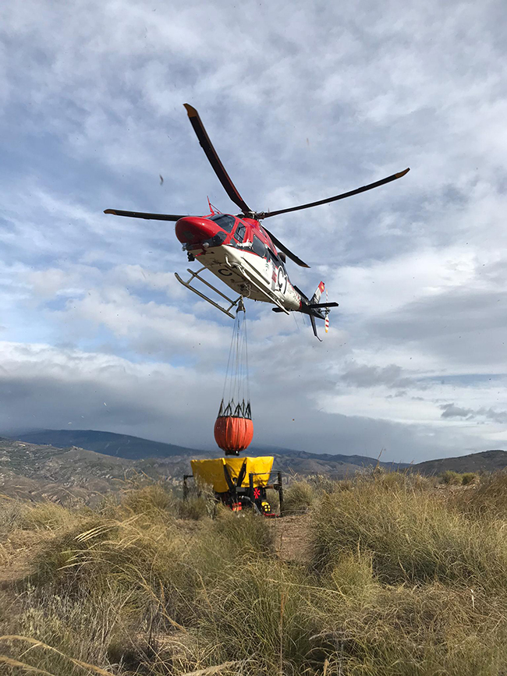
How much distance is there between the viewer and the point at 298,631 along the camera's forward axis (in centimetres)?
329

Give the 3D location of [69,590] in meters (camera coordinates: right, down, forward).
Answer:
(-2.11, 2.90, 4.80)

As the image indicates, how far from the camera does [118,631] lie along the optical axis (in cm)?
367

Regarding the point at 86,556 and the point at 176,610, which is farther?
the point at 86,556

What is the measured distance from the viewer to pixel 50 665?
2725 mm

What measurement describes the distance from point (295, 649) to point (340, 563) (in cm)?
150

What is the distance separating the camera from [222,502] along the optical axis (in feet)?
33.7

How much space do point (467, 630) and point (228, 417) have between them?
8.20 metres

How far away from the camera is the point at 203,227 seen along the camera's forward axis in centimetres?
1068

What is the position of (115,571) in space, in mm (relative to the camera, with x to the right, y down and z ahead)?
(-1667, 2808, 5047)

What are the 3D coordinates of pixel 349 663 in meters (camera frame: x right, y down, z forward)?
(0.63, 2.13, 2.73)

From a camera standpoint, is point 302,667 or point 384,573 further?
point 384,573

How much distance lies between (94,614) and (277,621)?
6.33 ft

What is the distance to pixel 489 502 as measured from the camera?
628 centimetres

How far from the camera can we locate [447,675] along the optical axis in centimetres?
254

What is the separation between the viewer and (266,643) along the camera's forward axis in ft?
10.3

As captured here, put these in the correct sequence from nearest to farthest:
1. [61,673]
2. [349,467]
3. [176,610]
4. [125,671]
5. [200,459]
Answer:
[61,673] < [125,671] < [176,610] < [349,467] < [200,459]

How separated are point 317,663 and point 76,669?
1.66 m

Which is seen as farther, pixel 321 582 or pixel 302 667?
pixel 321 582

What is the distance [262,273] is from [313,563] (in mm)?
8834

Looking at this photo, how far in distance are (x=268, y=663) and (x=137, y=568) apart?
2474 millimetres

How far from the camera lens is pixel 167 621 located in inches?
160

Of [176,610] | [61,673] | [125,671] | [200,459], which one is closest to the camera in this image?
[61,673]
